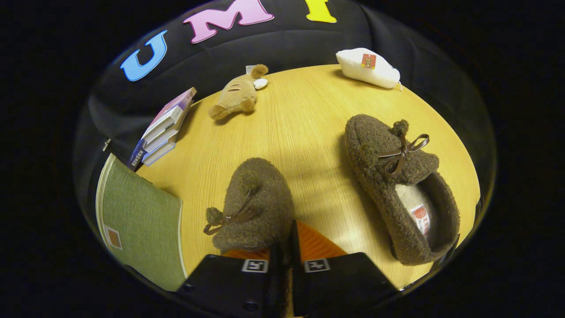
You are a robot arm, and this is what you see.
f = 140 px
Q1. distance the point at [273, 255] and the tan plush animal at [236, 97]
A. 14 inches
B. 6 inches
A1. A

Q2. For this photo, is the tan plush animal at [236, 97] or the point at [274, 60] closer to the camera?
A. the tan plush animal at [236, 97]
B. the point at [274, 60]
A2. A

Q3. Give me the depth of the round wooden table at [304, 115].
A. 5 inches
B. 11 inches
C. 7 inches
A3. B

